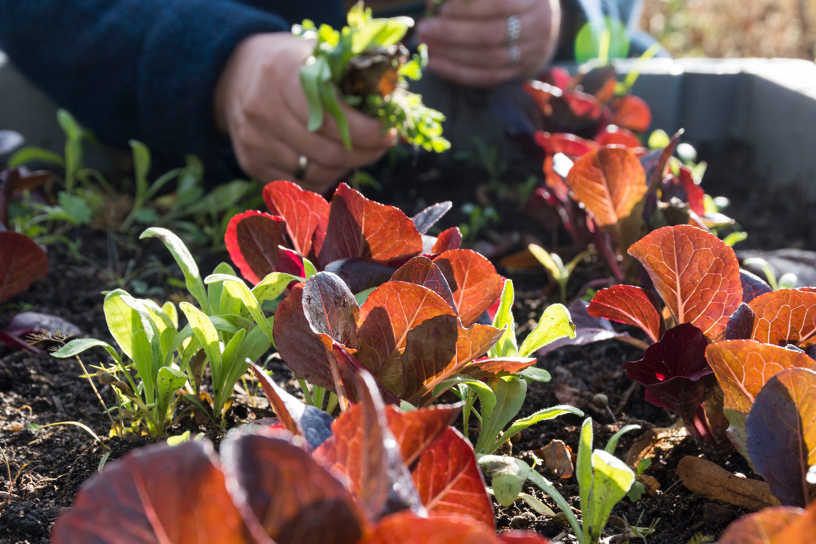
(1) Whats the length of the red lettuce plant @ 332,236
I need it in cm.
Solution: Roughly 16 centimeters.
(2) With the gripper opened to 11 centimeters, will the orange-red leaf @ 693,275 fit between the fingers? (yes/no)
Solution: Yes.
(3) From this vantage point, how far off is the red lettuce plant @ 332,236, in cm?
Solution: Roughly 60 centimeters.
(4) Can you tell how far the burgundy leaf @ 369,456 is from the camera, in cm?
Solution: Roughly 37 centimeters.
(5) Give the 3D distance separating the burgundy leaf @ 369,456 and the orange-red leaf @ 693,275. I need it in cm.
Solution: Roughly 28 centimeters.
